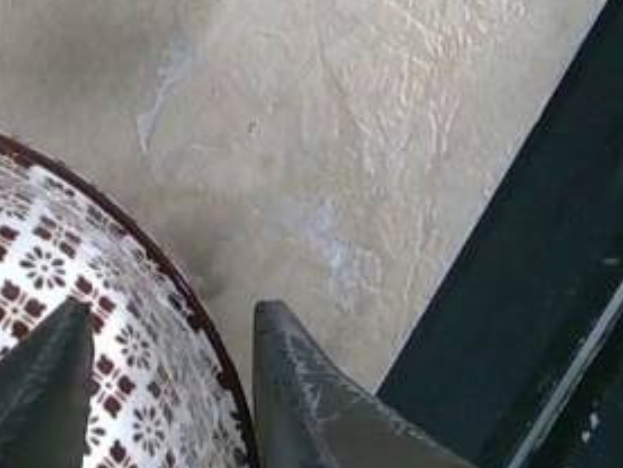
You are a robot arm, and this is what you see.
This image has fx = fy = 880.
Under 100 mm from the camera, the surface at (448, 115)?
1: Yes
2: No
2
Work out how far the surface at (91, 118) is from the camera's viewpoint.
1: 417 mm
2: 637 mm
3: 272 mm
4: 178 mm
4
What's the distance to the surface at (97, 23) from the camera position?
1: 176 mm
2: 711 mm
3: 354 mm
1
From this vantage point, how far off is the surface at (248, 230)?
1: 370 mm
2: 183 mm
2
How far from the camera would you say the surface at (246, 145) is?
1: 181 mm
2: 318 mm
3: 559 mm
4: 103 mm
1
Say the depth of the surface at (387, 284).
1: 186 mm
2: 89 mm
1
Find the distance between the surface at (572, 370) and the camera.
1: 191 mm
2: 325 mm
1
